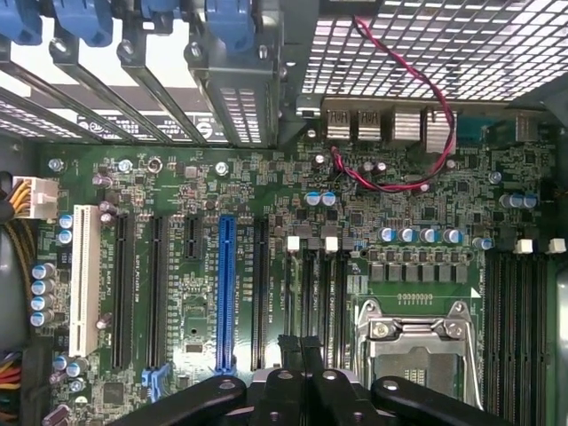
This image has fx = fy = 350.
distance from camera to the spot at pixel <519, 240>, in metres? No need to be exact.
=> 0.20 metres
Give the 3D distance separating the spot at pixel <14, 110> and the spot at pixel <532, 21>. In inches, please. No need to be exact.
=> 8 inches
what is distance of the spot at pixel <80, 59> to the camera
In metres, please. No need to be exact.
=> 0.11 metres
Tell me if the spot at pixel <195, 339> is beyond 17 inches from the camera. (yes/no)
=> no
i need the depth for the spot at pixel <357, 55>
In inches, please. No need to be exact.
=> 5 inches
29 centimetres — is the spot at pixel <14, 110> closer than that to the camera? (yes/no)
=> yes
